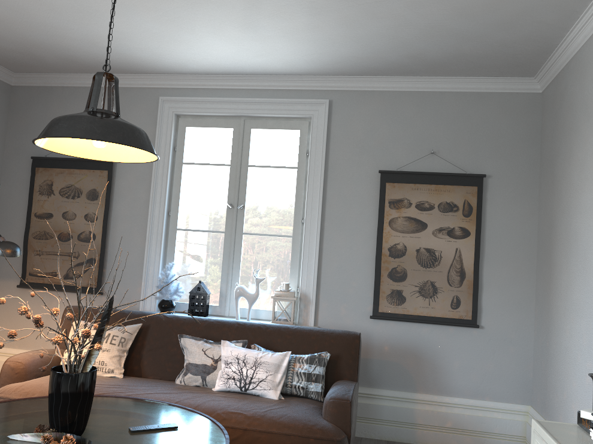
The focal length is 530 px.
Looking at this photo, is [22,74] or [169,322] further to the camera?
[22,74]

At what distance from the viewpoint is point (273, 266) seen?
4.25 metres

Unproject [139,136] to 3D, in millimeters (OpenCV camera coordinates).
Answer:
(-638, -347, 2156)

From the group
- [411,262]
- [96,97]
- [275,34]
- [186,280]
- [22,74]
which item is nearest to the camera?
[96,97]

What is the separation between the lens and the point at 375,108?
418cm

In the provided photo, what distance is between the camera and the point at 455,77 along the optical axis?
13.1 feet

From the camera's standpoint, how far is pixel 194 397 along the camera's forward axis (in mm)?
3056

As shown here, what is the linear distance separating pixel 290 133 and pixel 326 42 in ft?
3.08

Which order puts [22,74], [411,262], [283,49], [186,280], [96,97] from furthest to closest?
[22,74]
[186,280]
[411,262]
[283,49]
[96,97]

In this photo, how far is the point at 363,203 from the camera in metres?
4.13

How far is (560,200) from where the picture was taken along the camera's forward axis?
11.1 ft

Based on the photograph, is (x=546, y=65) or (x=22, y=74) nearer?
(x=546, y=65)

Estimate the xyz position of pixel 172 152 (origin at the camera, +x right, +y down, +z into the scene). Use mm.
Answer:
(-1044, -586, 4459)

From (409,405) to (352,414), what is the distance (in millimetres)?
1161

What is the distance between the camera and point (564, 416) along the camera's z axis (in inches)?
122

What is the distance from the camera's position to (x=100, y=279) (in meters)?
4.41

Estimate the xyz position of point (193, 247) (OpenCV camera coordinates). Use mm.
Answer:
(-847, 210, 4383)

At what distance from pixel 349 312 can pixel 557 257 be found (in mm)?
1513

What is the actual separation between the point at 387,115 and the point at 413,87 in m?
0.29

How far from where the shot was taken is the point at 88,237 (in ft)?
14.6

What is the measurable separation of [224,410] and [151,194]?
2.11 m

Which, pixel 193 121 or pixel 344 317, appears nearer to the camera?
pixel 344 317

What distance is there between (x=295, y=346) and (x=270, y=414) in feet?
2.23
